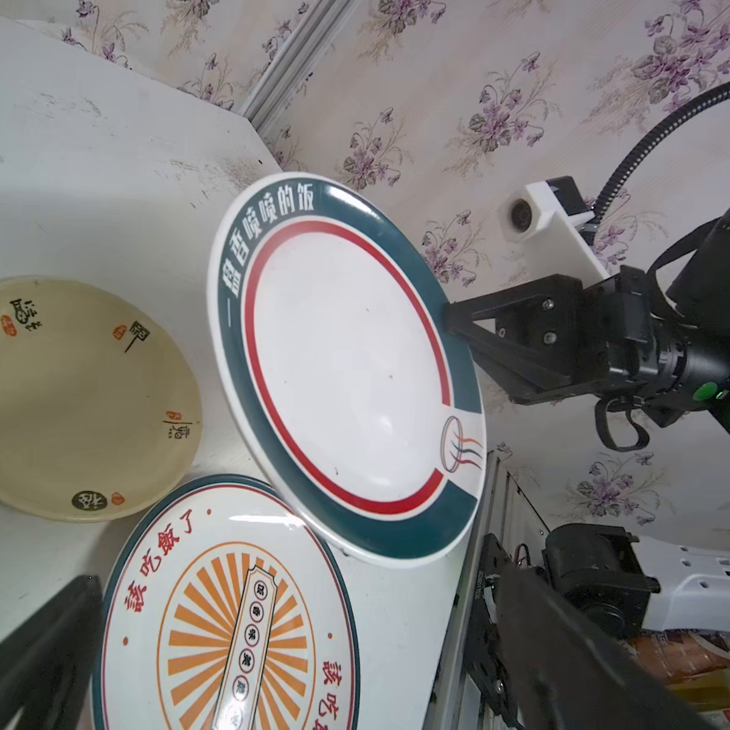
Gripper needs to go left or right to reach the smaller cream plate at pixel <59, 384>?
left
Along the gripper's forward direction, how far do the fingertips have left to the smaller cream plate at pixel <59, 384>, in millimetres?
159
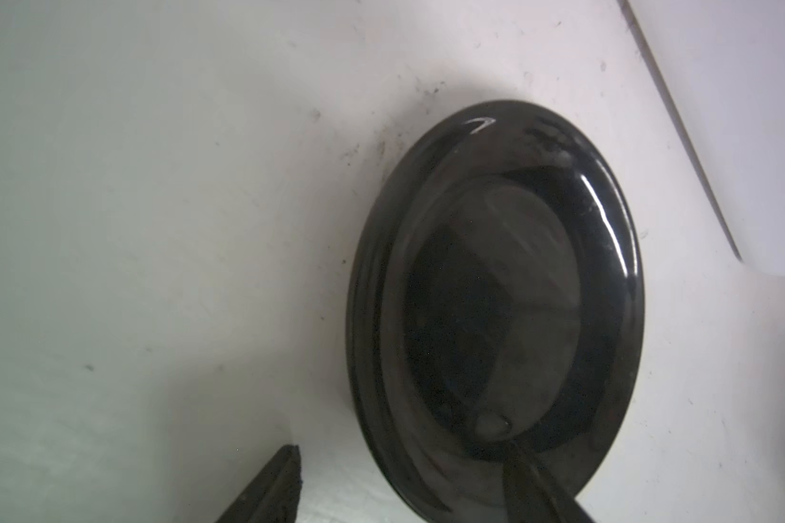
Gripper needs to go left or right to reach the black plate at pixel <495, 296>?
right
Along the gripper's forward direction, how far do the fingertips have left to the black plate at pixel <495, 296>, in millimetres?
49
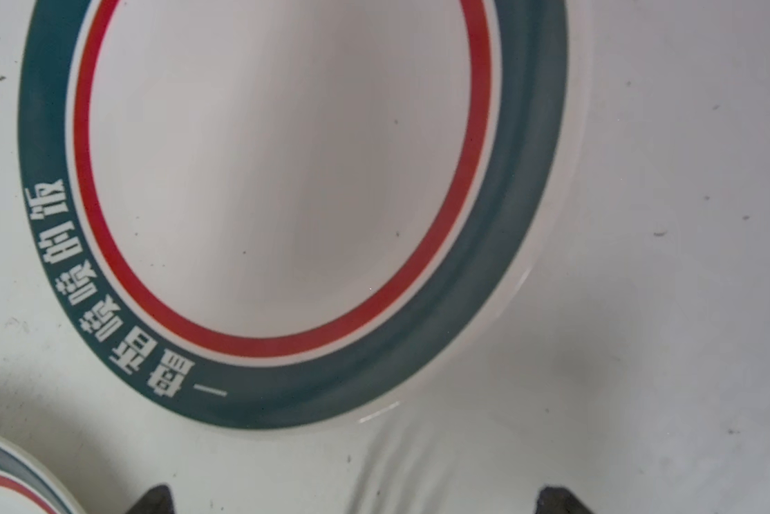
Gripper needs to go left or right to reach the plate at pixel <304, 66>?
left
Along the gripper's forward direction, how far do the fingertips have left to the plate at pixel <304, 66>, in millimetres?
87
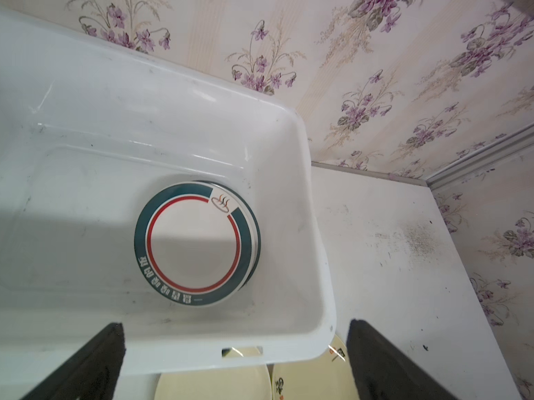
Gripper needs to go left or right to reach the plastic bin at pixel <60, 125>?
left
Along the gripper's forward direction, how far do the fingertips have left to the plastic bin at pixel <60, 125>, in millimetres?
309
